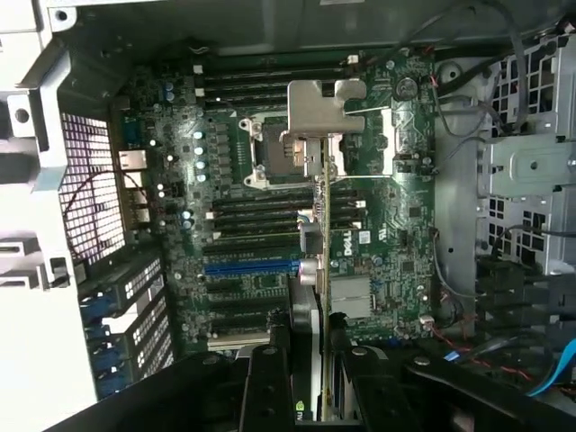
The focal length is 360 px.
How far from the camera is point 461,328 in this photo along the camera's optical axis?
15.51 inches

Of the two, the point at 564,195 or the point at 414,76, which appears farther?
the point at 414,76

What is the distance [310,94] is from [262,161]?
0.747 feet

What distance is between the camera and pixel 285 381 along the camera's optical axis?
0.088 m

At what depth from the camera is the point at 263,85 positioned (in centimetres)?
34.0

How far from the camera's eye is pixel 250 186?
35.7 cm

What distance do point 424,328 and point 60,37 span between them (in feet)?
1.334

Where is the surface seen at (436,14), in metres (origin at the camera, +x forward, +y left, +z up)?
(0.254, -0.109, 0.149)

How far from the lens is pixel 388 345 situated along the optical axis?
0.389 metres

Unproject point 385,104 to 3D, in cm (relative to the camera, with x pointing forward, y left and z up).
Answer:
(35.0, -9.8, 11.5)

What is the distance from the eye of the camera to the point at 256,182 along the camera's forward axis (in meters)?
0.355

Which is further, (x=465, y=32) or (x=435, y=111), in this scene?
(x=435, y=111)

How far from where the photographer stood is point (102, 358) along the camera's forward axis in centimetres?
25.4

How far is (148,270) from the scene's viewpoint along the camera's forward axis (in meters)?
0.325

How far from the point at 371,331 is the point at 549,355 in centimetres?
16.0

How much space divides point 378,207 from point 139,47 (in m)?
0.265

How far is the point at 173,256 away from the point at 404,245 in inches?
9.56

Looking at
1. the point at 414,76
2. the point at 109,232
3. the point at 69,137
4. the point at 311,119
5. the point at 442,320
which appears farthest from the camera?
the point at 442,320

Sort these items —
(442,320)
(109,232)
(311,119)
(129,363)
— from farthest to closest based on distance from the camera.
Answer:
(442,320) > (109,232) > (129,363) > (311,119)

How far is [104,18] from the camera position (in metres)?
0.216

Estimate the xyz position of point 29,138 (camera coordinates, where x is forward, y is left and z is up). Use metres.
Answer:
(0.219, 0.161, 0.051)

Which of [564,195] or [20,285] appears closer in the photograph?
[564,195]

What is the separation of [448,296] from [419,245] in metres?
0.066
